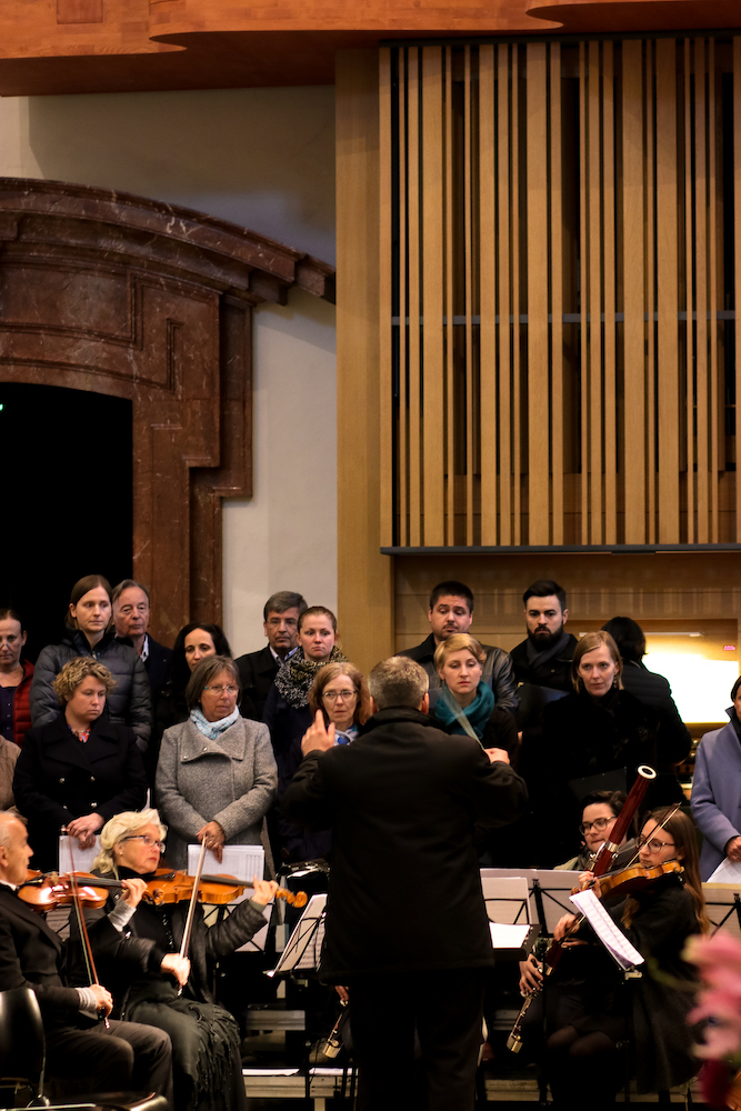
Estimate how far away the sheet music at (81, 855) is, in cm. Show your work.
Opposite edges: (58, 849), (100, 849)
Real size ~ 16.7 cm
Size in the image = 100 - 58 = 42 px
Focal length ~ 2790 px
Depth = focal length * real size / size in the image = 2790 * 16.7 / 42 = 1109.4 cm
